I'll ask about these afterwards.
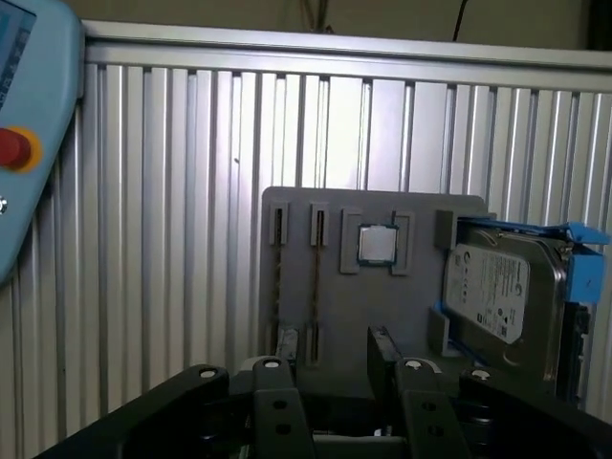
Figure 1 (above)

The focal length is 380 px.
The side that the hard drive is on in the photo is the right.
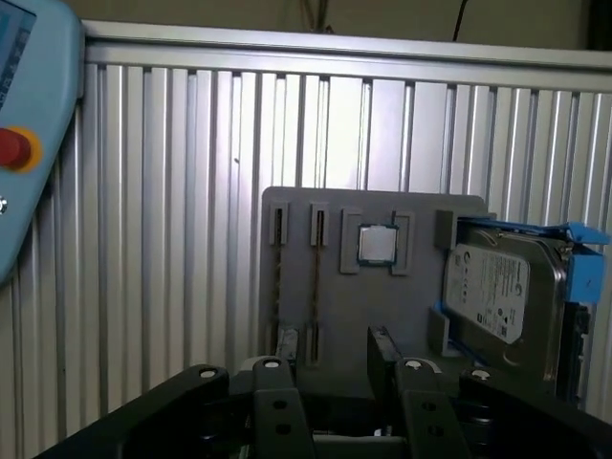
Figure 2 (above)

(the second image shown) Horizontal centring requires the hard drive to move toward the left.
